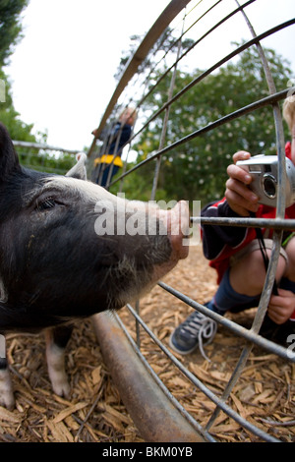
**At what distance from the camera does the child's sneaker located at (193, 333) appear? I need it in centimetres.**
96.6 cm

